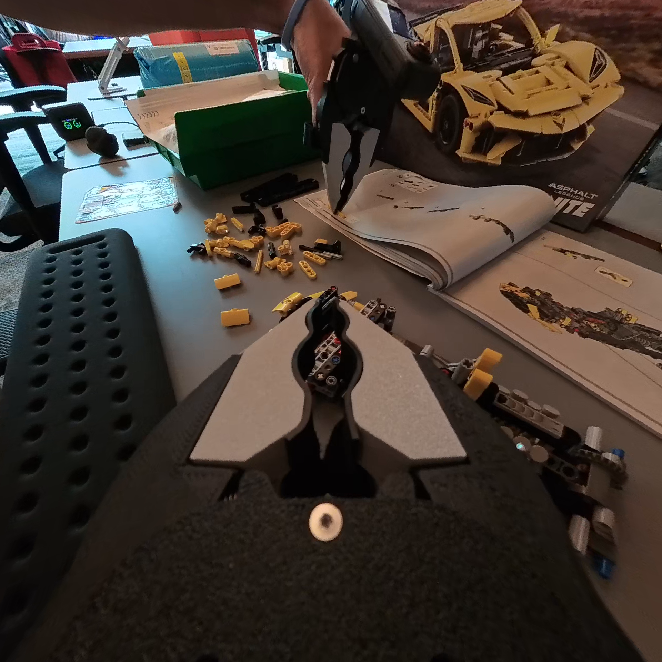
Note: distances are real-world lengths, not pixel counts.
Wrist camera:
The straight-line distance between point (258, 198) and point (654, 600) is 19.5in.
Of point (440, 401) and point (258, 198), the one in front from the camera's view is point (440, 401).
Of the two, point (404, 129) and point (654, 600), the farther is point (404, 129).
